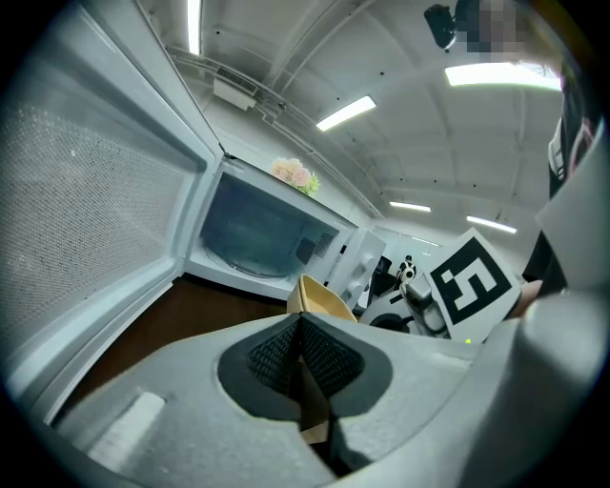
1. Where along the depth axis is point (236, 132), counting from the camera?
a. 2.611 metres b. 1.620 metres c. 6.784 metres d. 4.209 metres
a
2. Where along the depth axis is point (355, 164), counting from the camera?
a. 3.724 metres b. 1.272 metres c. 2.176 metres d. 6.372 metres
a
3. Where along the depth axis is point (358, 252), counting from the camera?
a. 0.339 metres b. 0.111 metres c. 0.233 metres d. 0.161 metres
a
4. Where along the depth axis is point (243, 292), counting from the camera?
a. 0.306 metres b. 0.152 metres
a
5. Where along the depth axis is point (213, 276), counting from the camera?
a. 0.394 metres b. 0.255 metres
b
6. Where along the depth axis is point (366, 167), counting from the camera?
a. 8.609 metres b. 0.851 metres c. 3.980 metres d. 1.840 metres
c
